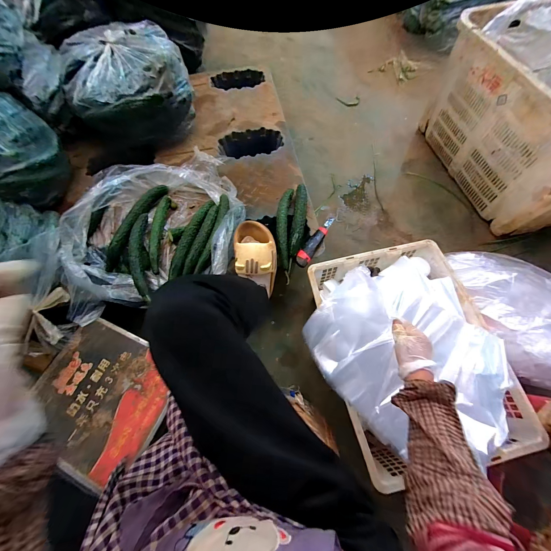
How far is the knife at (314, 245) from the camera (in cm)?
70.1
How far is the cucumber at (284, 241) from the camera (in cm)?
71.4
